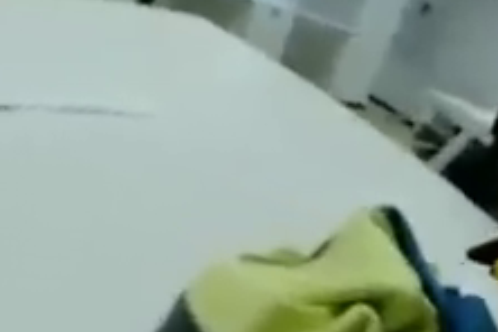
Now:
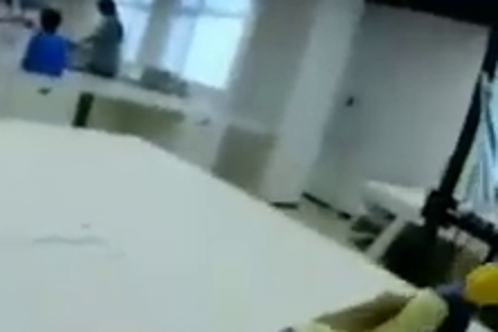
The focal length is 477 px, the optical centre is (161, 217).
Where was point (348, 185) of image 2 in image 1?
[417, 92]
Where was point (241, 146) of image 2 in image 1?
[310, 40]
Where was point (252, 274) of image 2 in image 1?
[308, 167]
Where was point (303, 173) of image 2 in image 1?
[371, 75]
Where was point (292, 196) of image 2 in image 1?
[359, 96]
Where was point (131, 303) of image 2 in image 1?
[165, 186]
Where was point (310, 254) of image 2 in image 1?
[373, 154]
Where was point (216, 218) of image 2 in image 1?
[275, 103]
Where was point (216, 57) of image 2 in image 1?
out of view
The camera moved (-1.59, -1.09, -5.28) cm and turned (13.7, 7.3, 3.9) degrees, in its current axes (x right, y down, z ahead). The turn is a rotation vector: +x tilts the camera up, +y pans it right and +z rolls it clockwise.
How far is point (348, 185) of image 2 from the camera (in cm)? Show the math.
Same point in image 1: (417, 92)
Lens distortion: too large to triangulate
Estimated depth ≈ 449.4 cm
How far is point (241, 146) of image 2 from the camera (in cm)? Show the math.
Same point in image 1: (310, 40)
Lens distortion: too large to triangulate
Estimated depth ≈ 430.7 cm
